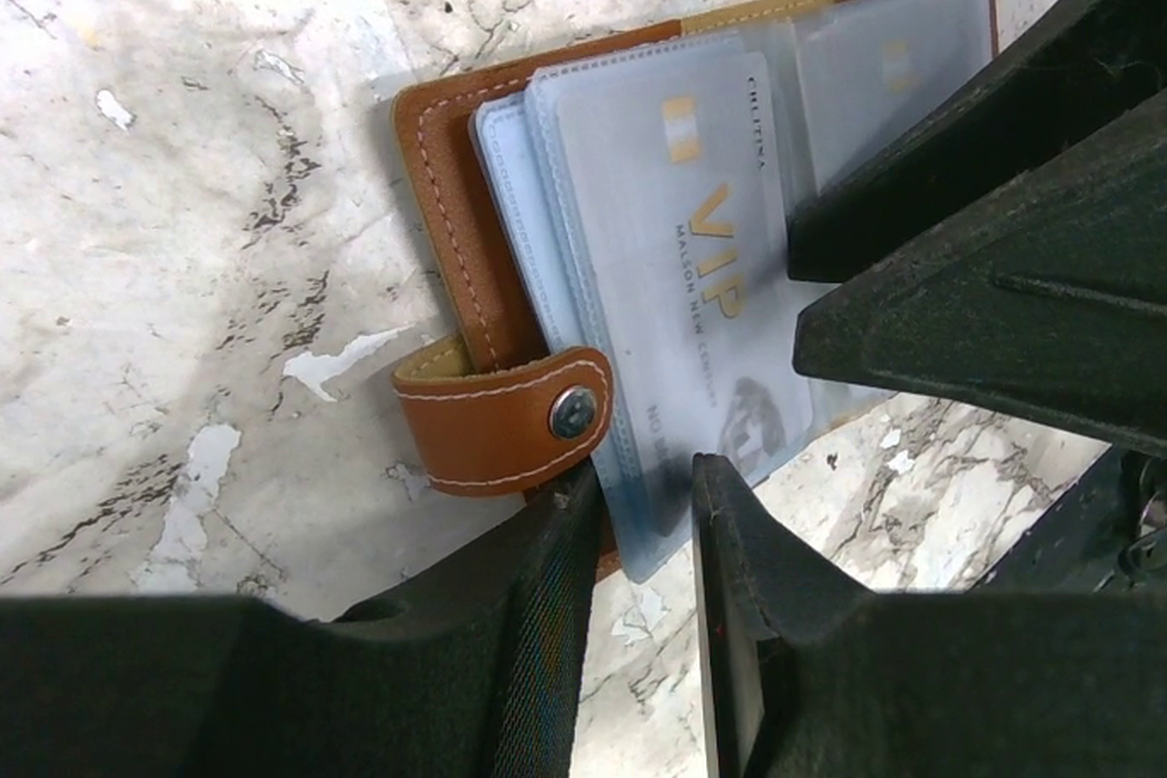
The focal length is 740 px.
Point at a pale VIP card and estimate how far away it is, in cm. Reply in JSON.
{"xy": [667, 133], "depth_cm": 13.5}
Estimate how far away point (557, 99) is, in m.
0.120
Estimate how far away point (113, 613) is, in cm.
3.3
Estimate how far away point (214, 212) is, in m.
0.106
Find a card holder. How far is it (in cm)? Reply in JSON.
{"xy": [481, 386], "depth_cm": 11.6}
